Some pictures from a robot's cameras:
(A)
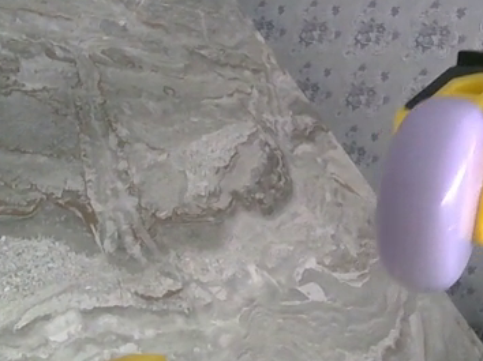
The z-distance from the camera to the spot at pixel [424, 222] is 114 millimeters.
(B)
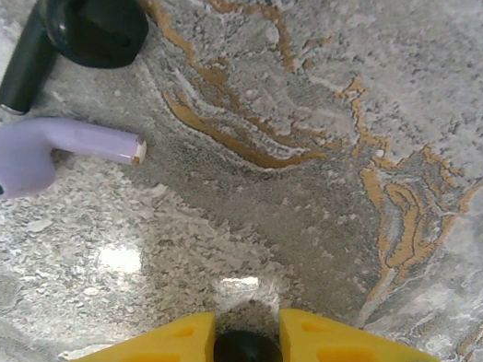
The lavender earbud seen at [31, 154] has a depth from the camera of 67 millimeters.
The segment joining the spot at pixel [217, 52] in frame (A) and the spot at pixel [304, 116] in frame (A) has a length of 136 millimeters.
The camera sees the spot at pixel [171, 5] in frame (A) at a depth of 615 millimeters.
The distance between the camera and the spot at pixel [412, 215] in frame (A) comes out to 115 millimeters.
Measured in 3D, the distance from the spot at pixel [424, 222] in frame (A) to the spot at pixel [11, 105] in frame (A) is 359 millimeters.
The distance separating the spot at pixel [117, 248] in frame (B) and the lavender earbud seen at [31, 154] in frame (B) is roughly 29 millimeters.
